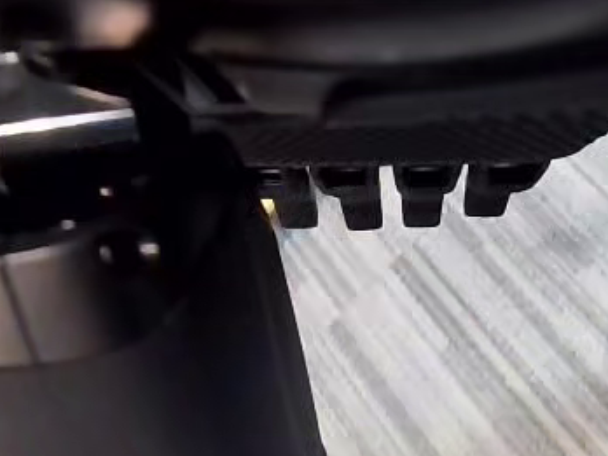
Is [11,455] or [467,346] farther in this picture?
[467,346]

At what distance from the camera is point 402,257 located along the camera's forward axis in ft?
2.201

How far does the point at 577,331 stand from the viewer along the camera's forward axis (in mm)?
534

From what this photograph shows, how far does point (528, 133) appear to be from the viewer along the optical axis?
0.196 ft

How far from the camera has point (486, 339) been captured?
586 mm

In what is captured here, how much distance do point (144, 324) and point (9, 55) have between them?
28mm

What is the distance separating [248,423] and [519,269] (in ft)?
1.940

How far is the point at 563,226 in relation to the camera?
0.568m

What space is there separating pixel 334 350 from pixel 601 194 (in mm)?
381

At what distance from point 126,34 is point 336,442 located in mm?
689

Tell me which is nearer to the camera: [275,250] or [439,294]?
[275,250]

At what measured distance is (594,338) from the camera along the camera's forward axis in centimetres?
52.3

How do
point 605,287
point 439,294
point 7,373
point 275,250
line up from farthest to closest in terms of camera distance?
point 439,294
point 605,287
point 275,250
point 7,373

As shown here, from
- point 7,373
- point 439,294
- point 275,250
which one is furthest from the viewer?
point 439,294

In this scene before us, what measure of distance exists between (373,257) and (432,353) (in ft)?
0.500

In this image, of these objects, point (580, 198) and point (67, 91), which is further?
point (580, 198)

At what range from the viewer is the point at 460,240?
2.074 ft

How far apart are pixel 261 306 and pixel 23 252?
0.024 metres

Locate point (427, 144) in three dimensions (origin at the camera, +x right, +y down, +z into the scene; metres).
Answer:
(0.015, -0.010, 0.065)

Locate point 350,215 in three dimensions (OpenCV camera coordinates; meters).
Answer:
(0.013, -0.003, 0.138)

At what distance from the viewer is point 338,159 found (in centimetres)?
6.8

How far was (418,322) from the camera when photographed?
0.639 meters

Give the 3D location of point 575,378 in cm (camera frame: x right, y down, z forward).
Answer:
(29.6, 16.1, 52.4)
